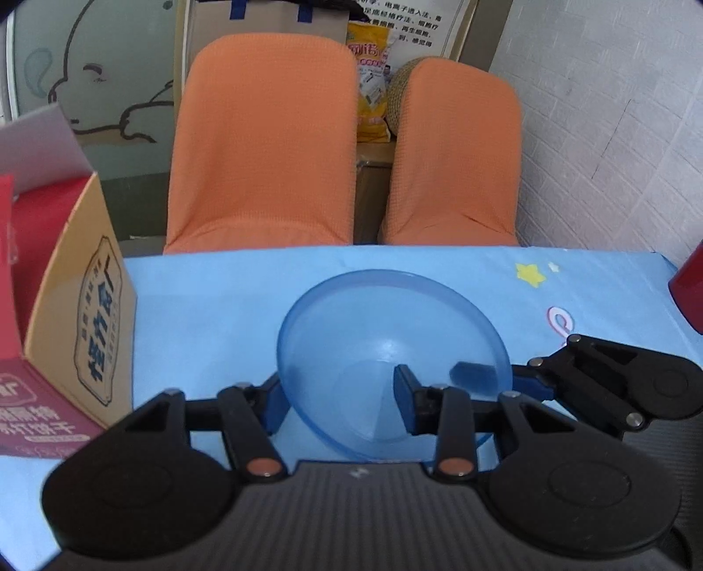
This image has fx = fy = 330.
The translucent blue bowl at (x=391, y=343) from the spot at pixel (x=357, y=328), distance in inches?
0.7in.
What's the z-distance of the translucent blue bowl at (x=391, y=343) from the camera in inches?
6.0in.
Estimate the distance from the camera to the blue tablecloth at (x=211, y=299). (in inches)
8.7in.
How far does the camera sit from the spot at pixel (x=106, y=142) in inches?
32.9in.
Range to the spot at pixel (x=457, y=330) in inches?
5.8in.
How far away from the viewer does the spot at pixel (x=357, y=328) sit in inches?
5.9in.
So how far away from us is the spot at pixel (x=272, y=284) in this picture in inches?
9.5in.
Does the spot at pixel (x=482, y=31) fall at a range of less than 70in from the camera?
Yes.
